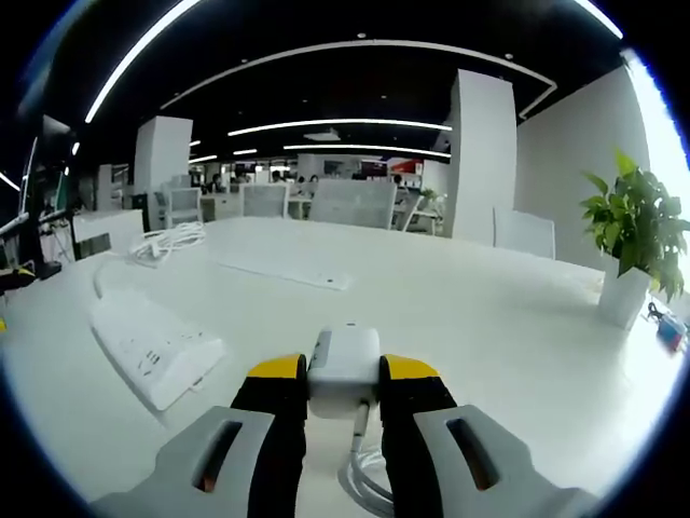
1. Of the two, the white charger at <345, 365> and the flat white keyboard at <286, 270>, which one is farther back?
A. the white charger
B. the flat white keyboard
B.
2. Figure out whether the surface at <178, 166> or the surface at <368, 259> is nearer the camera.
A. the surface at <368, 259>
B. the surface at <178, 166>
A.
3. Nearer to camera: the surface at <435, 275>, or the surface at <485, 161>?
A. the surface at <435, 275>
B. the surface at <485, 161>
A.
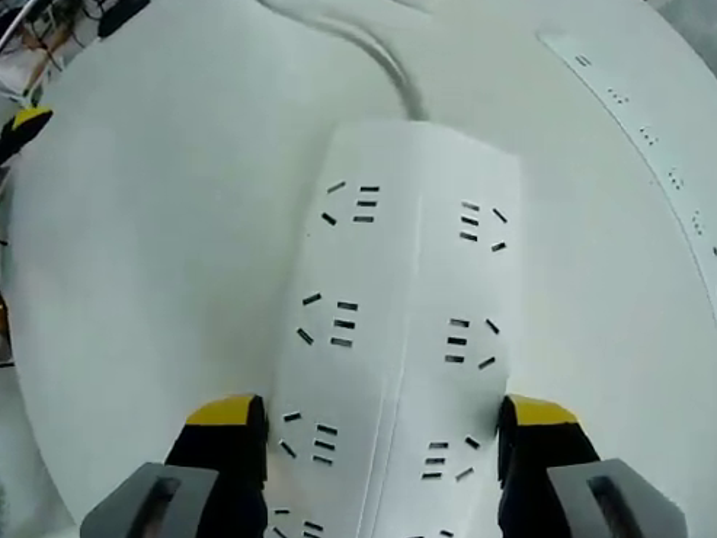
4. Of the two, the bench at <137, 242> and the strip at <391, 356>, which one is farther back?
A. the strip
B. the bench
B.
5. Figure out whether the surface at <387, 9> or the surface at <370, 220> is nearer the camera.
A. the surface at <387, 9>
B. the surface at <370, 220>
B.
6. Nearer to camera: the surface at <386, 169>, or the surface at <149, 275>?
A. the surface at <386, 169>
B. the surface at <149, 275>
A.
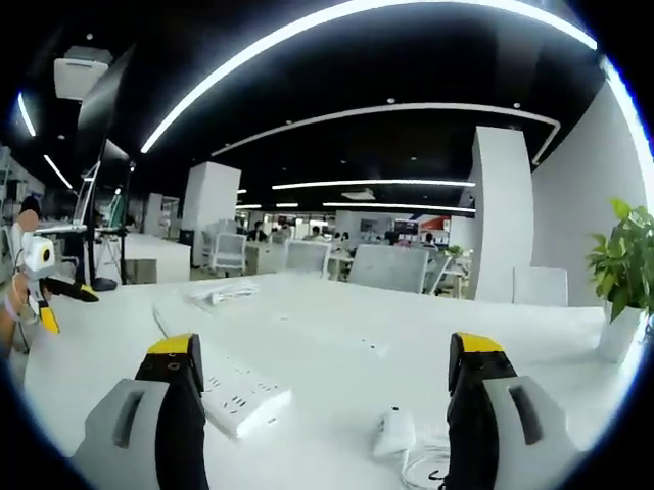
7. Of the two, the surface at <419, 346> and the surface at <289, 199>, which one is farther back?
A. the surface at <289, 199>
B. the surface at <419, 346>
A.
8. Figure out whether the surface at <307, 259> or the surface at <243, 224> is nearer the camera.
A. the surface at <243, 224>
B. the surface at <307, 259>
B.
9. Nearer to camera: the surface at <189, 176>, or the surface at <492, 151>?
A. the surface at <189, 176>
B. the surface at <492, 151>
B.
